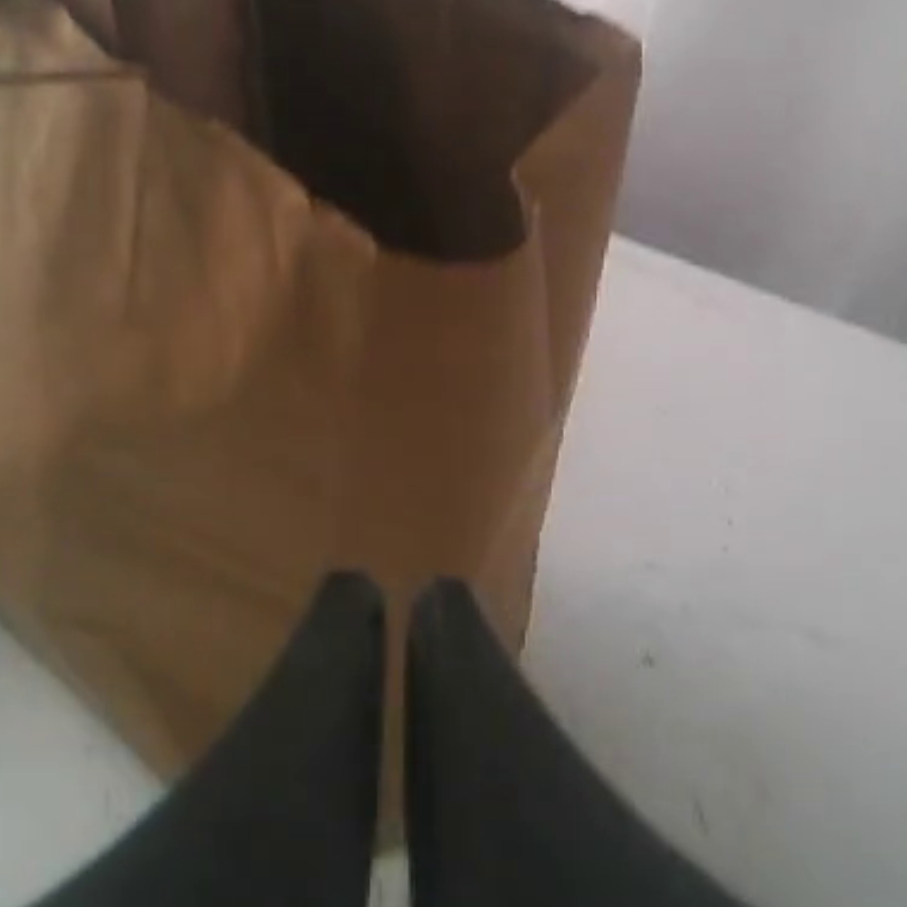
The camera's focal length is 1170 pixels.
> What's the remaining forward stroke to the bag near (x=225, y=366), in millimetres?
157
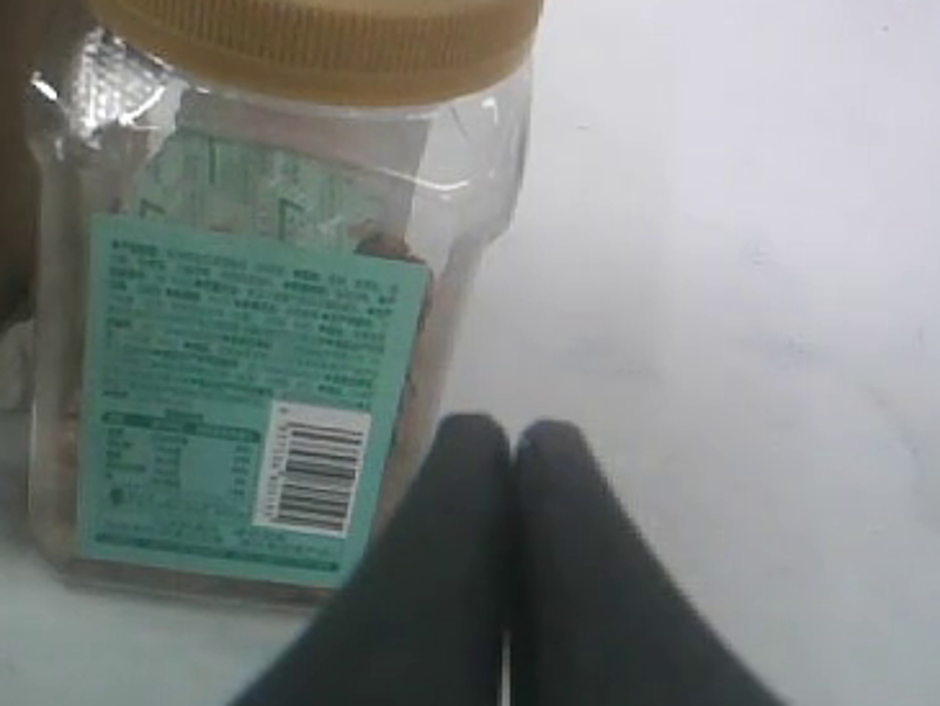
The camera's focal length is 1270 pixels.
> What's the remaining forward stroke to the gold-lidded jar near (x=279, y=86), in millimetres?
111
